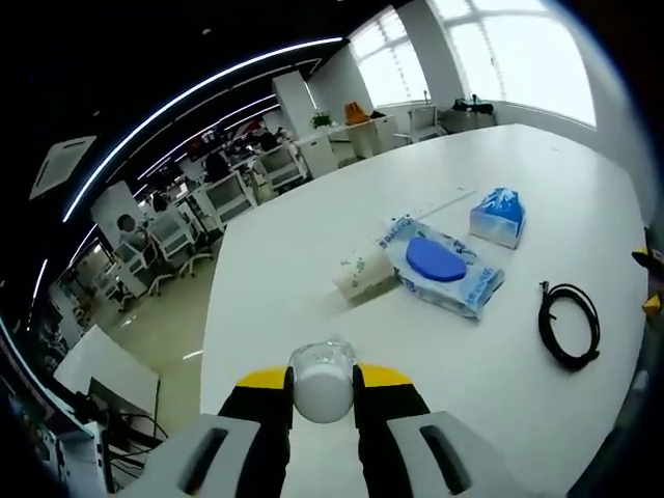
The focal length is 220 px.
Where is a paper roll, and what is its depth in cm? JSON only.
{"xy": [367, 267], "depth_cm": 31.4}
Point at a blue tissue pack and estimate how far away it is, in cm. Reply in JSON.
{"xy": [460, 285], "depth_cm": 27.7}
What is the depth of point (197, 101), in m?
3.36
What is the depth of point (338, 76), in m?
3.90
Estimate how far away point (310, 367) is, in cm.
9.0
